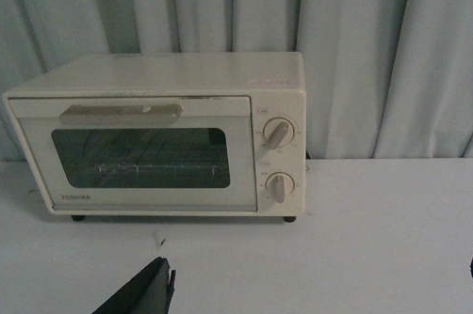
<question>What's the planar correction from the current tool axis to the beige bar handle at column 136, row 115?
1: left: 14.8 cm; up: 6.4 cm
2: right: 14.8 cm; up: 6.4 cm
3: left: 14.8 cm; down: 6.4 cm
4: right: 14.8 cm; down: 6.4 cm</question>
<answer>3: left: 14.8 cm; down: 6.4 cm</answer>
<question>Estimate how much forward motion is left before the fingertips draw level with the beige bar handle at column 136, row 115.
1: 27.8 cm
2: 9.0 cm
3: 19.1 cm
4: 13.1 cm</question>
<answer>1: 27.8 cm</answer>
